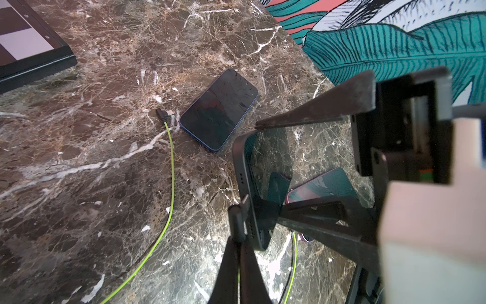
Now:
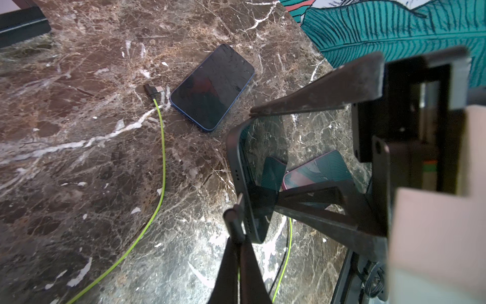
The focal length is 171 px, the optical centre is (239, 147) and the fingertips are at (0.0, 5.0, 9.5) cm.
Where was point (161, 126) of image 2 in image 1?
[171, 147]
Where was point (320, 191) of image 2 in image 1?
[323, 205]
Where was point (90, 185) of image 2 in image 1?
[105, 204]
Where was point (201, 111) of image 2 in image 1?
[207, 131]
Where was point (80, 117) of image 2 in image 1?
[99, 140]
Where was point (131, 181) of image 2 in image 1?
[142, 200]
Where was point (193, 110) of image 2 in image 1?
[200, 131]
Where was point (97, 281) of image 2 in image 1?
[108, 298]
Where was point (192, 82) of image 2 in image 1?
[199, 105]
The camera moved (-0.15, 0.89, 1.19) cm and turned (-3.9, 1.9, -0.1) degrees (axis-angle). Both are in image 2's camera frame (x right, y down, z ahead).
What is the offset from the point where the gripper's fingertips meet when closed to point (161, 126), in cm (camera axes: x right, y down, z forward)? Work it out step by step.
In image 1: (171, 147)
Lens distortion: small
With the camera's turn undone = (171, 147) rotated by (3.9, -1.9, 0.1) degrees = (164, 135)
Parallax in y = 135 − 126 = 9 px, too small to triangulate
Estimated depth ≈ 20.1 cm
Right of the camera ≈ -9.1 cm
Down from the camera ≈ -2.3 cm
From the fingertips = (right, down, depth) − fingertips = (-9.1, -2.3, 20.1) − (0.0, 5.0, 9.5) = (-9.1, -7.3, 10.6) cm
Would closing now pinch that exact spot? no
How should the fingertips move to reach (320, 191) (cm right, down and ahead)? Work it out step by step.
In image 1: (323, 205)
Lens distortion: small
With the camera's turn undone = (323, 205) rotated by (3.9, -1.9, 0.1) degrees = (314, 192)
Parallax in x = 314 − 320 = -6 px, too small to triangulate
Estimated depth ≈ 15.0 cm
Right of the camera ≈ 7.2 cm
Down from the camera ≈ 3.6 cm
From the fingertips = (right, down, depth) − fingertips = (7.2, 3.6, 15.0) − (0.0, 5.0, 9.5) = (7.2, -1.4, 5.5) cm
Would closing now pinch that exact spot? no
